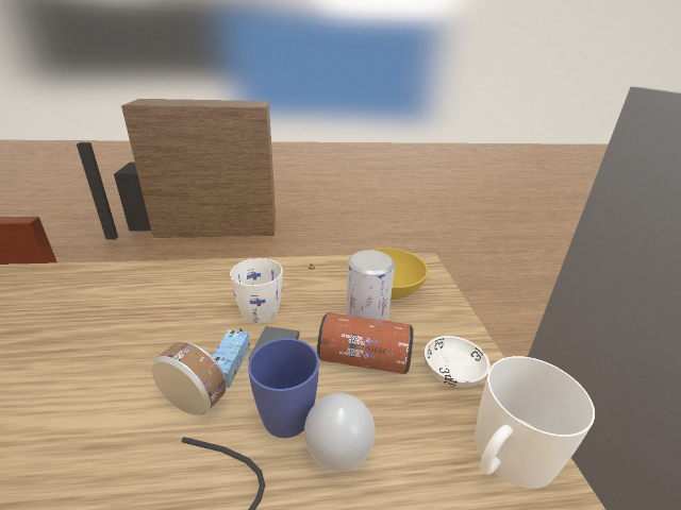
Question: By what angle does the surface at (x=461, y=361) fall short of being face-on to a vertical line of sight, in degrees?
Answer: 0 deg

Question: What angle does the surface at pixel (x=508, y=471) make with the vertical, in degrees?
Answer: 5 deg

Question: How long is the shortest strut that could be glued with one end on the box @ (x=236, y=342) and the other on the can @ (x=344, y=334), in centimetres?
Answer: 10.3cm

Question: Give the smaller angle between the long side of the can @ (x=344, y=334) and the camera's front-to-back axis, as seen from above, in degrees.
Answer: 80 deg

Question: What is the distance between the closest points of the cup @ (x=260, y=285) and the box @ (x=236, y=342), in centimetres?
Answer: 4.3cm

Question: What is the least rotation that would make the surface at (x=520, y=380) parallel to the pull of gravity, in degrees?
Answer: 3 deg

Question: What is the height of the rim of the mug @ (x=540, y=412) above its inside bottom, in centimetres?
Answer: 9.0cm

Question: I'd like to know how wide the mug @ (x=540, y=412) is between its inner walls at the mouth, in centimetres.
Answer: 9.4cm

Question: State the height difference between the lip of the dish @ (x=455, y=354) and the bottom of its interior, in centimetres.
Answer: 1.5cm

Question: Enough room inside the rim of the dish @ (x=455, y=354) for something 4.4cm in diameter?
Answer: yes

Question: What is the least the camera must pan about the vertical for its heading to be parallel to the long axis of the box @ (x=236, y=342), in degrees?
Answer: 7 deg

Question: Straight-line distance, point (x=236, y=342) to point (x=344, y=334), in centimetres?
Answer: 15.0cm

